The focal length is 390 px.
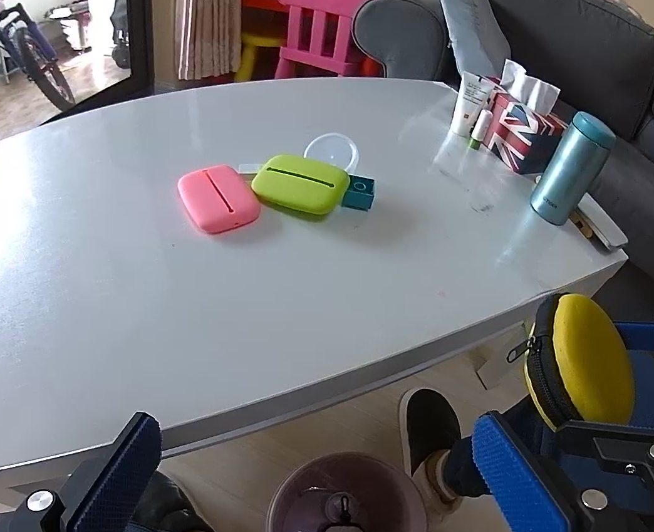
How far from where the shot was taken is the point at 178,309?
30.0 centimetres

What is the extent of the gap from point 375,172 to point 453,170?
0.413ft

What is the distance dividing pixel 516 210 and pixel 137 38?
1561mm

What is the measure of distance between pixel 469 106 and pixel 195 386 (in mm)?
565

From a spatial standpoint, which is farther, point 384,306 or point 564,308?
point 384,306

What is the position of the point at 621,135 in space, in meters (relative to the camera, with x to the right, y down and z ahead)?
(1.050, -0.508, 1.031)

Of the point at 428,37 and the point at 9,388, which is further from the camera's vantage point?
the point at 428,37

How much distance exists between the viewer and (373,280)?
35.3 centimetres

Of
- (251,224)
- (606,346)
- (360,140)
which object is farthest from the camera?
(360,140)

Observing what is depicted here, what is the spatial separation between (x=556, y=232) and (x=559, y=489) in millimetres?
495

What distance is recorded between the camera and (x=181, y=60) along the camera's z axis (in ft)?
4.229

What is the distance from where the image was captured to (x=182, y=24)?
3.952 feet

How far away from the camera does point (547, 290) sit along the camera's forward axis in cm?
38.9

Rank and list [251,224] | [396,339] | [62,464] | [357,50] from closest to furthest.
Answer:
[62,464] → [396,339] → [251,224] → [357,50]

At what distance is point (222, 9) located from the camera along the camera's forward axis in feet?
3.878

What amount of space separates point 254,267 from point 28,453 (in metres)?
0.251

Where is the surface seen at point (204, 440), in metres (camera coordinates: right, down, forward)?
(-0.102, 0.143, 0.284)

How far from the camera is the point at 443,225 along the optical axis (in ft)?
1.394

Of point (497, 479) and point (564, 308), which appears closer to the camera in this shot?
point (497, 479)

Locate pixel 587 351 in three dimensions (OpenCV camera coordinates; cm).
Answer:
(11.7, 3.4, 14.0)

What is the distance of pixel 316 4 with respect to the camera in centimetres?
108.7

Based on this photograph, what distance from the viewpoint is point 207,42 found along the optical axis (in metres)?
1.265

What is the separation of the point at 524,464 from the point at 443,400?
0.716m
